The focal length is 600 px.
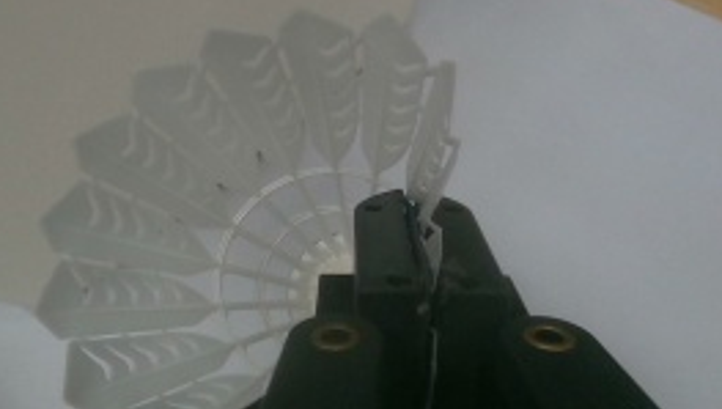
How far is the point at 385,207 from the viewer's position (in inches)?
4.62

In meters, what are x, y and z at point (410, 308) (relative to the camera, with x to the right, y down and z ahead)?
(0.007, 0.014, 0.080)

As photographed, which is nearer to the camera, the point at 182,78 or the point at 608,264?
the point at 182,78

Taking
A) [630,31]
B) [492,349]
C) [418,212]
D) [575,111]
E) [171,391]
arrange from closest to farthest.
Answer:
1. [492,349]
2. [418,212]
3. [171,391]
4. [575,111]
5. [630,31]

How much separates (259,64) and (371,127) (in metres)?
0.035

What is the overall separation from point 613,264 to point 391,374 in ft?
0.624

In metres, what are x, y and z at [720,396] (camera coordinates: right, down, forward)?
(0.129, 0.069, 0.215)

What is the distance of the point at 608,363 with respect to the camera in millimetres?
68

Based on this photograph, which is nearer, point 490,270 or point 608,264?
point 490,270

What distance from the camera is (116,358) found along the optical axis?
141 millimetres

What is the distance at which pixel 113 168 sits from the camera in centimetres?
15.9

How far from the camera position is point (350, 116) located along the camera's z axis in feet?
0.548

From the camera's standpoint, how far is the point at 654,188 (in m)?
0.262

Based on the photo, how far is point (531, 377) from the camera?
0.066 meters

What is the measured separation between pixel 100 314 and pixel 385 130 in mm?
88

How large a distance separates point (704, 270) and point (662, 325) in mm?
32

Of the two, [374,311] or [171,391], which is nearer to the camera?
[374,311]

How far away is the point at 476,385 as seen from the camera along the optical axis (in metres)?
0.080

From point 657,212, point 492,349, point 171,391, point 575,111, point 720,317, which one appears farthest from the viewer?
point 575,111

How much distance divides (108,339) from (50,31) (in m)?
0.081

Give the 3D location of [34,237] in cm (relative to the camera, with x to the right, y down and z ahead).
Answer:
(-11.0, 1.1, 19.8)

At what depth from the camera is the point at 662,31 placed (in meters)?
0.314

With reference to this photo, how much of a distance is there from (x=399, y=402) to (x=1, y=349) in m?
0.213
